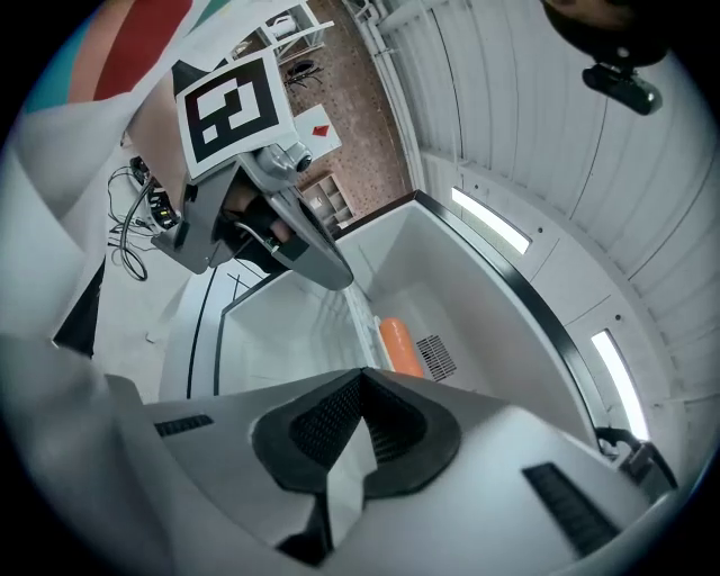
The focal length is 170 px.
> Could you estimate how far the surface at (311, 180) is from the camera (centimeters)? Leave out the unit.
230.0
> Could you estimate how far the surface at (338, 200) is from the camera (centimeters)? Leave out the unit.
259.0
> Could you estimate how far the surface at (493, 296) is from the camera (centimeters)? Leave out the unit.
15.3
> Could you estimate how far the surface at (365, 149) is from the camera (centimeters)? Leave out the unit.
217.4
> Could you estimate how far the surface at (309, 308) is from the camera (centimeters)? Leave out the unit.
32.9
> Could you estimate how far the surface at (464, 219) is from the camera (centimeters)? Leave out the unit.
250.9
